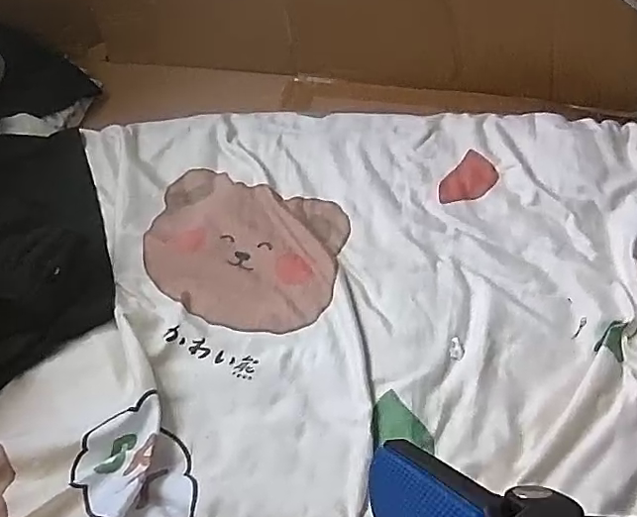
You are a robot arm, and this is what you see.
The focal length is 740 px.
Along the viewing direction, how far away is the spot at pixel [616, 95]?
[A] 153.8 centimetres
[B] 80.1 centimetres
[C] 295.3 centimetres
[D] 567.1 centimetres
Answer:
B
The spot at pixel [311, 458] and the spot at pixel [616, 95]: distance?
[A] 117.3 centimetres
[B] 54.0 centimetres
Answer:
B
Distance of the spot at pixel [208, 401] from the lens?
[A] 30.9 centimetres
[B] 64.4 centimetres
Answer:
B
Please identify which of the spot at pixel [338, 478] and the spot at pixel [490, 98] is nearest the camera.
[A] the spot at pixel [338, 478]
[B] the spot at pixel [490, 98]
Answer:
A
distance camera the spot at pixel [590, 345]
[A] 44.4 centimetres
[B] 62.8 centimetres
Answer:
B
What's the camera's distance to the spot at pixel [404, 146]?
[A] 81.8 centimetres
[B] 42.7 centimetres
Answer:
A
